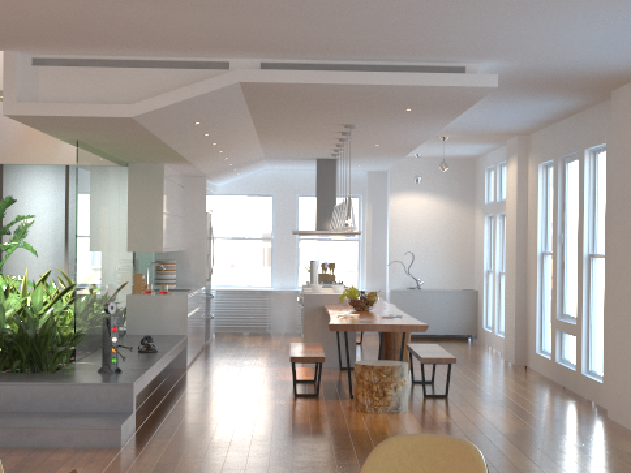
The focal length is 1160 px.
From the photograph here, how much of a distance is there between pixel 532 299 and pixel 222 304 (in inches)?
240

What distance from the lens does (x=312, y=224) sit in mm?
18108

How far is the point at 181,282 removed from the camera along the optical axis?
604 inches

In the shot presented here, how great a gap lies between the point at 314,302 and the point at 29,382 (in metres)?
5.05

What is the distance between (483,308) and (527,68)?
28.1 feet

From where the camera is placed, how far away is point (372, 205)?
17894mm

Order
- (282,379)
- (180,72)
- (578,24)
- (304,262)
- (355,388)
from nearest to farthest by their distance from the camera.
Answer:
1. (578,24)
2. (180,72)
3. (355,388)
4. (282,379)
5. (304,262)

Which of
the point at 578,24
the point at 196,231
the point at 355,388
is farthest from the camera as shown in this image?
the point at 196,231

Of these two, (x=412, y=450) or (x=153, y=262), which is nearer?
(x=412, y=450)

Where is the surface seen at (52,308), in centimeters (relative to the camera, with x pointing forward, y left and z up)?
(988, 223, -61)

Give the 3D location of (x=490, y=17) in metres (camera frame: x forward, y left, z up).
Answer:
(6.51, -0.99, 1.24)

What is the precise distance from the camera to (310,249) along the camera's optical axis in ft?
59.3

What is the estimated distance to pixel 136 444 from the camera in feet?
26.4

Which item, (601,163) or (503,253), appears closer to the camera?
(601,163)

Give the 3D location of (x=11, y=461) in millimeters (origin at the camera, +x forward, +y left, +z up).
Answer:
(7395, 1933, -1434)

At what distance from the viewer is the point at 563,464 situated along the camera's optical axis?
7451 millimetres

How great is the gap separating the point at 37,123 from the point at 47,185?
200 inches

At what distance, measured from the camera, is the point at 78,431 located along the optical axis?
7.90 meters

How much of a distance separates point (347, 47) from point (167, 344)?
16.3ft

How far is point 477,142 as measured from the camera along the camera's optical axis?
1460cm

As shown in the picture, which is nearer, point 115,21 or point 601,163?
point 115,21

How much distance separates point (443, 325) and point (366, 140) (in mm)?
5346

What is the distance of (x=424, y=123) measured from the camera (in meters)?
10.6
